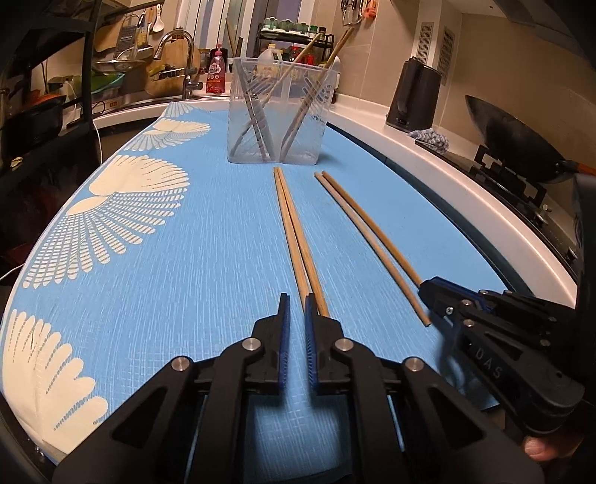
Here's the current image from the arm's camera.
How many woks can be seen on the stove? One wok.
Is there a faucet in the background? Yes, there is a metal faucet in the background.
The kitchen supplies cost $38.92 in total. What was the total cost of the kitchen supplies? $38.92
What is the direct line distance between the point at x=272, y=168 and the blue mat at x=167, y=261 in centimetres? 20.4 centimeters.
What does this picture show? A gripper reaches over a blue surface with a white fan-like pattern in a kitchen, where chopsticks lie in front of a clear plastic container.
